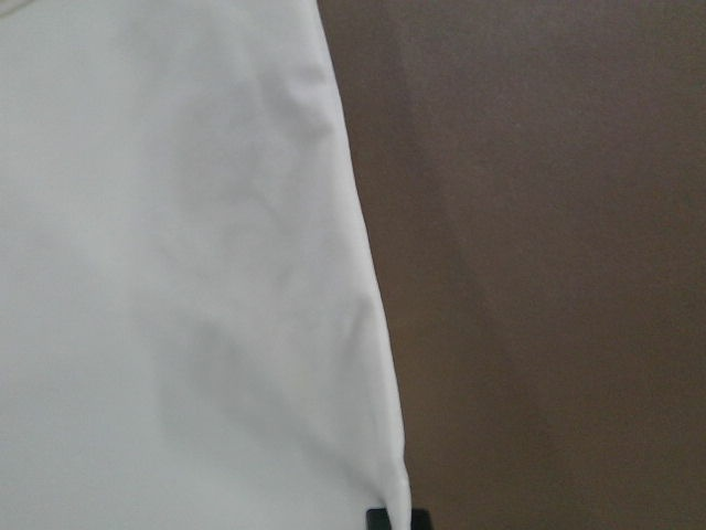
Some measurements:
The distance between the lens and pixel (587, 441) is 6.3 in.
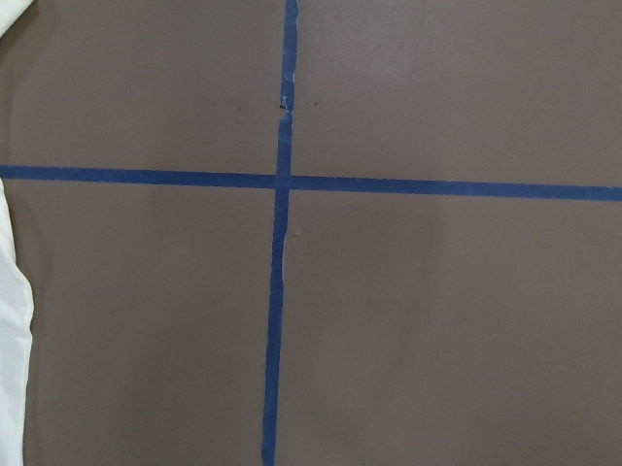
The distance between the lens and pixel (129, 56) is 12.8 in.
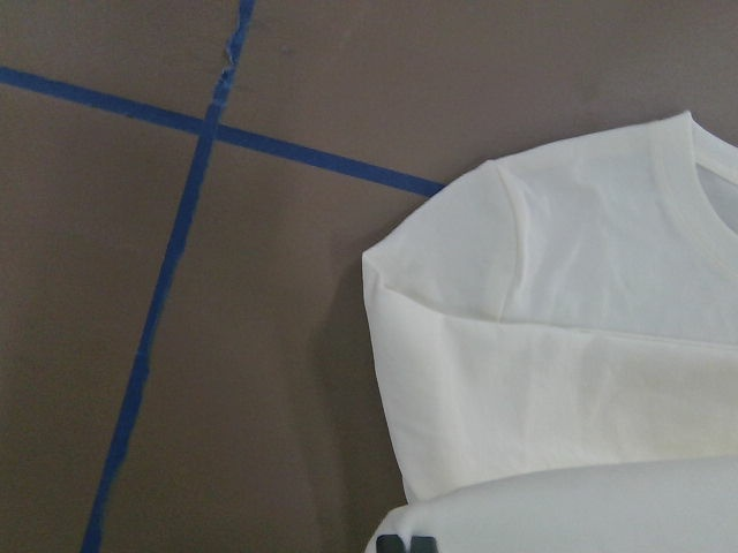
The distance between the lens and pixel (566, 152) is 13.1 in.
